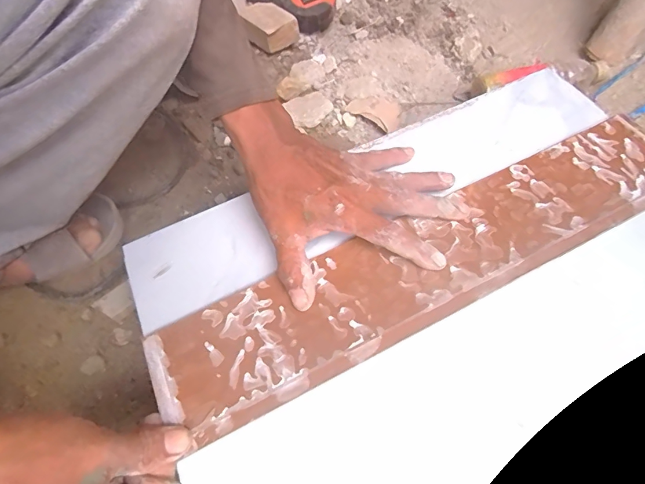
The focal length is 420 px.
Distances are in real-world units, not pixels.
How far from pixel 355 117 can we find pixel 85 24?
38.2 cm

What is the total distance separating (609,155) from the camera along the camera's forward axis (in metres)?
0.386

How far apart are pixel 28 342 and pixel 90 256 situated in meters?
0.099

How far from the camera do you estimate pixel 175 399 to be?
305 mm

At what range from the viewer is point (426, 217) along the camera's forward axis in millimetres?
354

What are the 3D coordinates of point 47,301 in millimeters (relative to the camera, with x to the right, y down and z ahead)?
(-287, 62, 450)

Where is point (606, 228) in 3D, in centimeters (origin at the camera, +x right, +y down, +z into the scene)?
(24.0, -1.2, 34.4)

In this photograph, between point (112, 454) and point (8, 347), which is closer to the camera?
point (112, 454)

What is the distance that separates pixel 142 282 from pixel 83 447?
0.159 m

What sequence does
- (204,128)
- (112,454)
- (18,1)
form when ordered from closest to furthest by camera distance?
(18,1)
(112,454)
(204,128)

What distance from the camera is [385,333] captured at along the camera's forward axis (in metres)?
0.314

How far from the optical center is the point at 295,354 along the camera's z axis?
1.029ft

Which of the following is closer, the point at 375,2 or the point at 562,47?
the point at 562,47

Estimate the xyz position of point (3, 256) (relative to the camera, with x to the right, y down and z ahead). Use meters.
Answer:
(-0.297, 0.013, 0.402)

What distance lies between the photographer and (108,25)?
24.2 cm

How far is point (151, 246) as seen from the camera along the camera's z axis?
0.391 m

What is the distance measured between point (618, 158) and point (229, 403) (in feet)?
1.318

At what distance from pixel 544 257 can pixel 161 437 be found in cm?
31.3

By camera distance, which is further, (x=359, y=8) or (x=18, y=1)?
(x=359, y=8)

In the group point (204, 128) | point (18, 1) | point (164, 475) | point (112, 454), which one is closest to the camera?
point (18, 1)

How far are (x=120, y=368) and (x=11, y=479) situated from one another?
0.678ft

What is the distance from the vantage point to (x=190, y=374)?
1.031 feet

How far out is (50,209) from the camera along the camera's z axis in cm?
38.1
